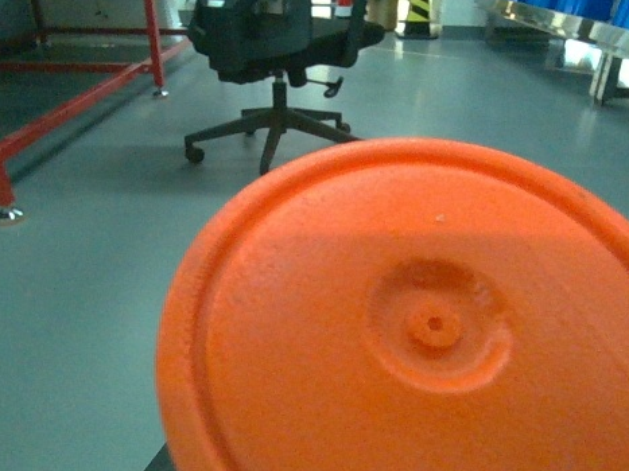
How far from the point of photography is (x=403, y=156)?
7.5 cm

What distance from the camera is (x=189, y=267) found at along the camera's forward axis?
72 millimetres

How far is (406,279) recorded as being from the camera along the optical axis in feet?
0.241

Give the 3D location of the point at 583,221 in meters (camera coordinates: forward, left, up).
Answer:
(0.070, -0.035, 0.002)

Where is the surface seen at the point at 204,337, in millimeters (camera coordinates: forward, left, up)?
(70, 14, -13)

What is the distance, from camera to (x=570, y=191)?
7.1 cm

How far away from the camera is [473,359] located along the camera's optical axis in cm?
7.1

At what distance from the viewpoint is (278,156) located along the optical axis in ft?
6.329

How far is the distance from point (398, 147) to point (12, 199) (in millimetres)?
1600

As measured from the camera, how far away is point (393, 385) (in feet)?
0.230

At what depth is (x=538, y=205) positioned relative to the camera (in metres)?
0.072
